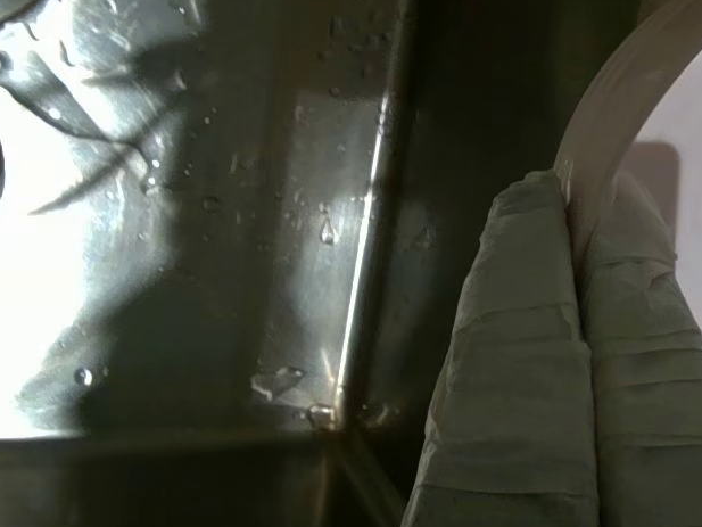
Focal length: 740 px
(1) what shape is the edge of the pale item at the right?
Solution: curved, like an arc
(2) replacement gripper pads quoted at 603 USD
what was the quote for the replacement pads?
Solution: 603 USD
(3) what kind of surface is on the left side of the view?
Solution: It's a shiny metal surface with water drops on it, like the inside of a sink.
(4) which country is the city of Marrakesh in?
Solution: Morocco
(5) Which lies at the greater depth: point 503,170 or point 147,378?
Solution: Point 147,378.
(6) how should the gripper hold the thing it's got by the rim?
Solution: Keep a firm but gentle pinch on the rim, since it could be wet and slip.
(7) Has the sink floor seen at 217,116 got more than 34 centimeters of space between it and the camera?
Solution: Yes.
